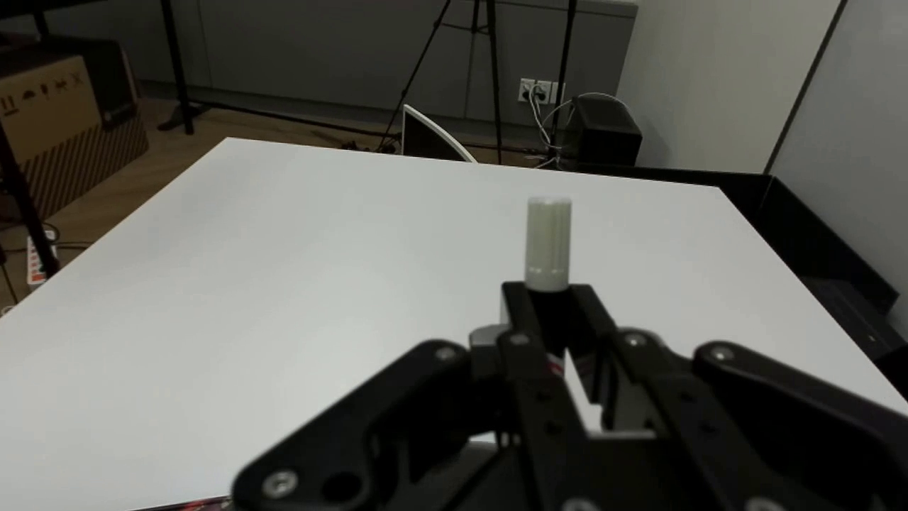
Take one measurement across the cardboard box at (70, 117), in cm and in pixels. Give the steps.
True span ≈ 68.4 cm
Edge pixels: (47, 38), (91, 187)
Span in pixels = √((91 - 47)² + (187 - 38)²) = 155 px
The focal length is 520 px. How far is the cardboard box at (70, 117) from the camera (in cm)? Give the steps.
Depth = focal length · true span / span in pixels = 520 · 68.4 / 155 = 229.5 cm
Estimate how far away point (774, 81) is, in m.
1.257
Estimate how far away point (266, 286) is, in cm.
52.4
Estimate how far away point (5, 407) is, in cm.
37.8
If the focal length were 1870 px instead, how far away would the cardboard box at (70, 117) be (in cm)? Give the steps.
Depth = focal length · true span / span in pixels = 1870 · 68.4 / 155 = 825.2 cm
